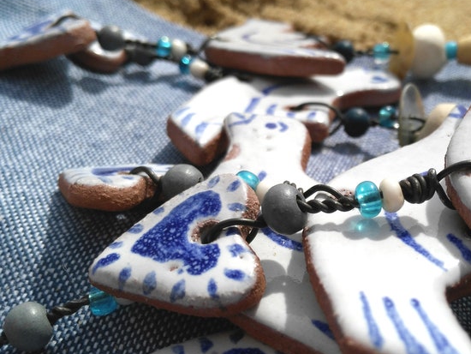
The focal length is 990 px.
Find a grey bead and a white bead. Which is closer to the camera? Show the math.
Grey bead: pixel (283, 209), depth ~ 17.5 cm
White bead: pixel (428, 51), depth ~ 27.7 cm
Compare the depths: 17.5 < 27.7
Answer: grey bead
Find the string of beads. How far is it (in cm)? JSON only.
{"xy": [363, 199], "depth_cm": 17.6}
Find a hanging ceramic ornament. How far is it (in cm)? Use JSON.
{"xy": [402, 284], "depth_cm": 16.2}
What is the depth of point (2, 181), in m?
0.212
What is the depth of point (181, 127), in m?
0.223
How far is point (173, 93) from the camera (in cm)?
27.0
